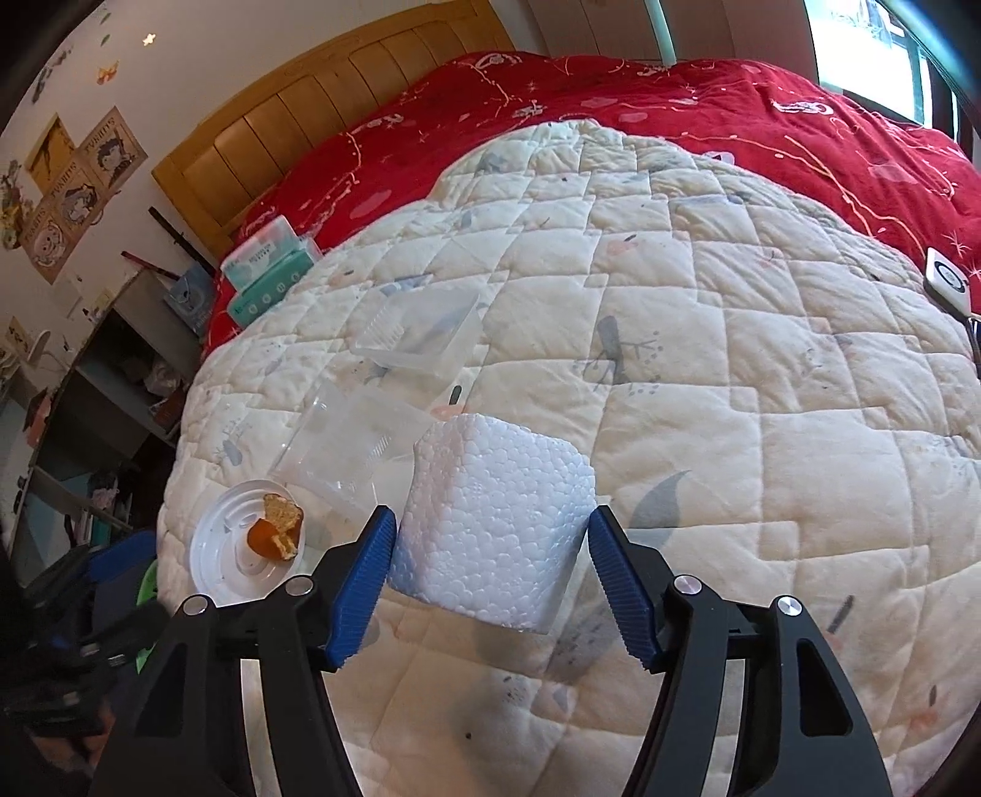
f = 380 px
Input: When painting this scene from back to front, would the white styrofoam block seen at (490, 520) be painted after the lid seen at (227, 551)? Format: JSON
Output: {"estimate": "yes"}
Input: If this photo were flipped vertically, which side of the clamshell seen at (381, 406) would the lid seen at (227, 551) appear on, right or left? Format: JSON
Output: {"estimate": "left"}
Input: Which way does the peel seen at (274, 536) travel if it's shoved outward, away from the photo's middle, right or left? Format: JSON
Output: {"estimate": "left"}
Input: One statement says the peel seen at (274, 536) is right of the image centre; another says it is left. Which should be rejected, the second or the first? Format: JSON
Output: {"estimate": "the first"}
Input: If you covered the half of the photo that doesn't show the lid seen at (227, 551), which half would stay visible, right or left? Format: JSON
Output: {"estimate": "left"}
